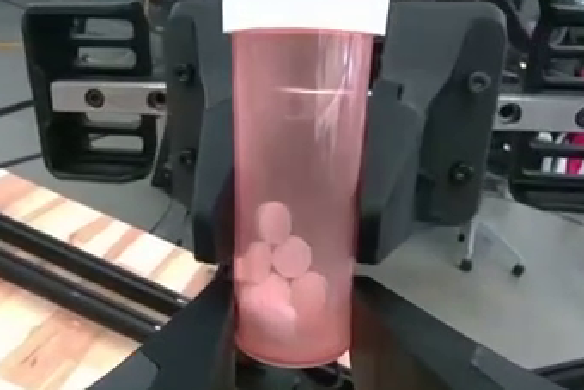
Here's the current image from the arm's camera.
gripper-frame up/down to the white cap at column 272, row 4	2.2 inches up
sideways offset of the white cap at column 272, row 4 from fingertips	0.2 inches to the left
